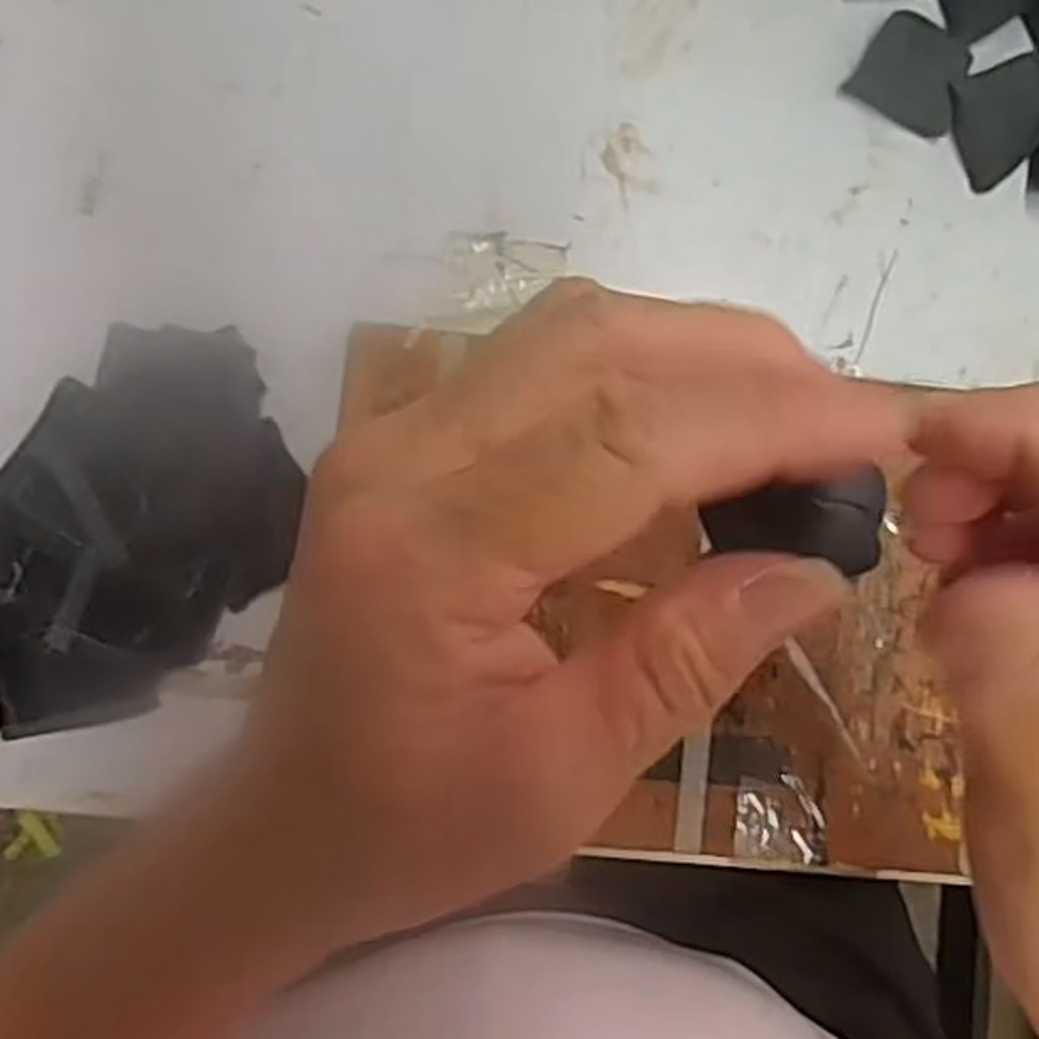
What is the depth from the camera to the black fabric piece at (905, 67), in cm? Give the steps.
Edge pixels: (850, 73), (950, 130)
Real span across the line of sight ≈ 4.5 cm
Apparent span = √((950 − 850)² + (130 − 73)²) = 115 px
Focal length ≈ 1080 px
Depth = focal length × real span ÷ apparent span = 1080 × 4.5 ÷ 115 = 42.3 cm
